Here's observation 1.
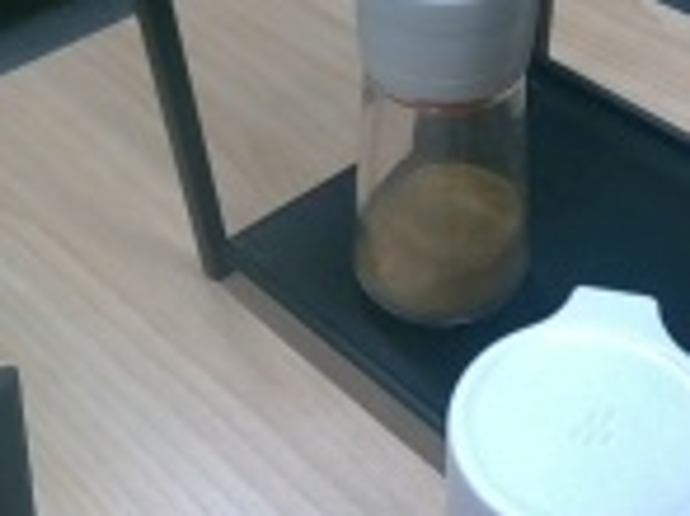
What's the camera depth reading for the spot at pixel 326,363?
roughly 43.1 cm
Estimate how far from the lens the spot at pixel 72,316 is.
roughly 47.1 cm
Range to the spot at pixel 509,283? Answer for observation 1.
roughly 42.2 cm
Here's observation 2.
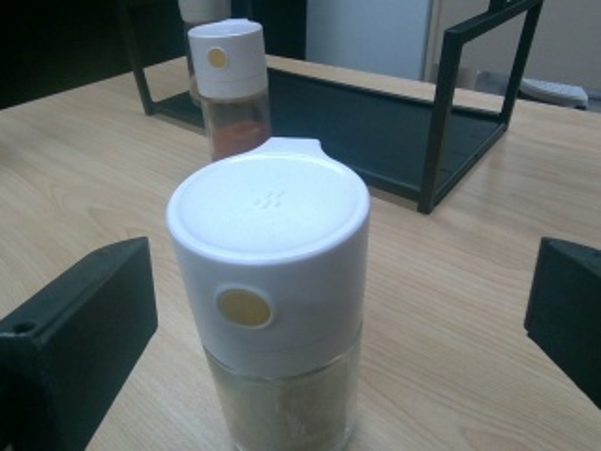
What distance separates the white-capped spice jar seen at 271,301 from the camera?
roughly 10.9 cm
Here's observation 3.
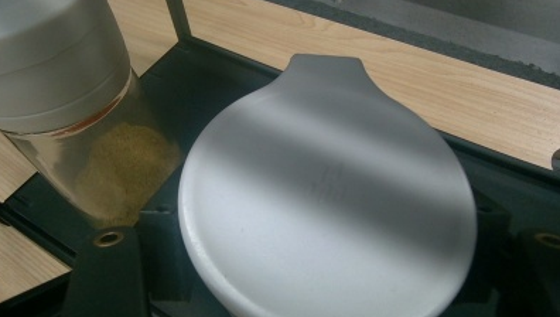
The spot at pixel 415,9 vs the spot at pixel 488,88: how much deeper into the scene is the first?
roughly 122.1 cm
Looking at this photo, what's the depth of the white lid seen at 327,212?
roughly 7.2 cm
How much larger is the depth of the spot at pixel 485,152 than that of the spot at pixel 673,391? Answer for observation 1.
roughly 12.5 cm
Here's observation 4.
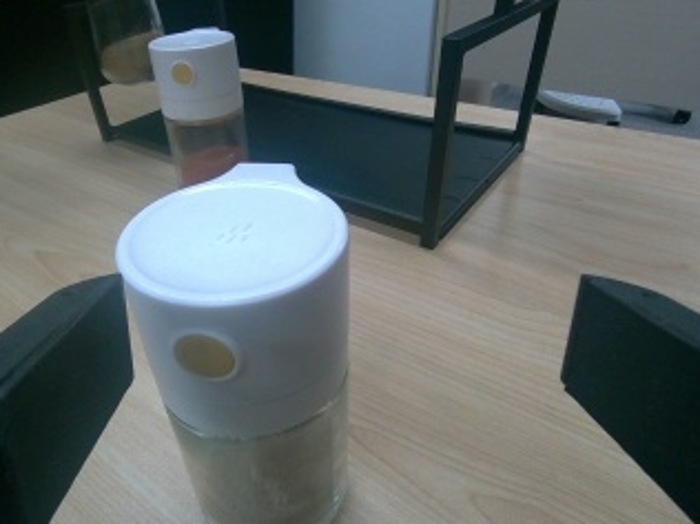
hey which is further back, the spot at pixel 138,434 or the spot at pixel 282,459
the spot at pixel 138,434
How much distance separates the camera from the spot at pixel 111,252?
roughly 35.5 cm
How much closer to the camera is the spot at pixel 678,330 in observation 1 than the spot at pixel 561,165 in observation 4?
7.2 cm
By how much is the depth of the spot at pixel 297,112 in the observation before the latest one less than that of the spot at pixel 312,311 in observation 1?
35.1 cm
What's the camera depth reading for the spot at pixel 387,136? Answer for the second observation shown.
roughly 45.4 cm
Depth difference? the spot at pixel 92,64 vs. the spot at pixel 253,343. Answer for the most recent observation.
roughly 39.2 cm
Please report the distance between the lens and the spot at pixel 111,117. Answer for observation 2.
roughly 58.1 cm
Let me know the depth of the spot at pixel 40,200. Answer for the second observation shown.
roughly 39.8 cm
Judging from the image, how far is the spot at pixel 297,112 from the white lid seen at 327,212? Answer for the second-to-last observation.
roughly 3.0 cm
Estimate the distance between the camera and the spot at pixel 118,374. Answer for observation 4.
roughly 8.4 cm
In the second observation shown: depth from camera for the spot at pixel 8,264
roughly 31.6 cm
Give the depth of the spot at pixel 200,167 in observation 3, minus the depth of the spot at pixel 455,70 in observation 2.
-19.9 cm
